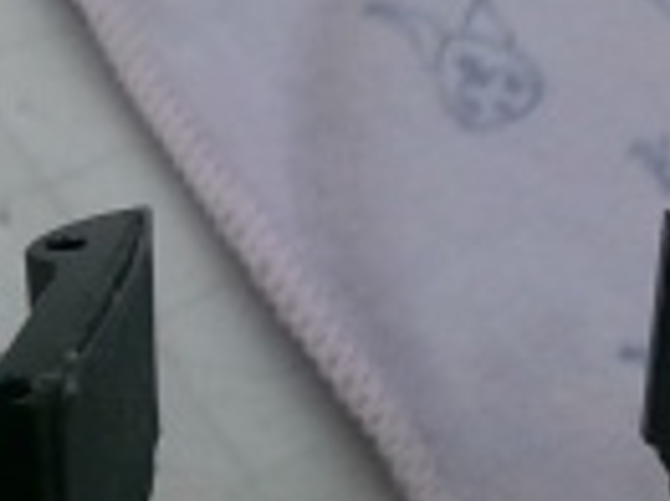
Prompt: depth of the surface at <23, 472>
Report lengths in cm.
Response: Maybe 6.9 centimetres.

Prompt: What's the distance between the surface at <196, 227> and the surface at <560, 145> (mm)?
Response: About 58 millimetres apart.

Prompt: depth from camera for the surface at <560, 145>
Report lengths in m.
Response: Looks like 0.166 metres.

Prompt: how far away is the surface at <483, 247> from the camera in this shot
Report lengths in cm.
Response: Looks like 15.0 centimetres.

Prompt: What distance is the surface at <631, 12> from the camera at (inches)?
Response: Its depth is about 7.5 inches.

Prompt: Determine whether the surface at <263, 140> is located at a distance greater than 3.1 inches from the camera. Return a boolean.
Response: true

